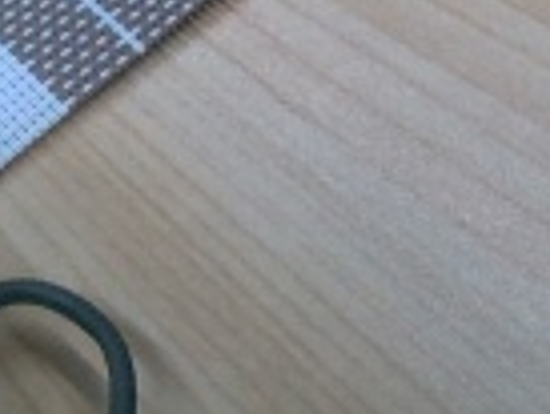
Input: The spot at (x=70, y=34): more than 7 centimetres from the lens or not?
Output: Yes
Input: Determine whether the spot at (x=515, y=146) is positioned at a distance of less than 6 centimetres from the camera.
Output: No
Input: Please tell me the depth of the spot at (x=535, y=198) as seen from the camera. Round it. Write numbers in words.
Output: Eleven centimetres
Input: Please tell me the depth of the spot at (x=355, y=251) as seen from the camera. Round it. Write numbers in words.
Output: Ten centimetres
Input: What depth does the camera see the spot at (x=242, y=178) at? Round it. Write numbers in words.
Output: Eleven centimetres
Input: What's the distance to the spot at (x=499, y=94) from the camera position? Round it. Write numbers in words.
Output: Eleven centimetres
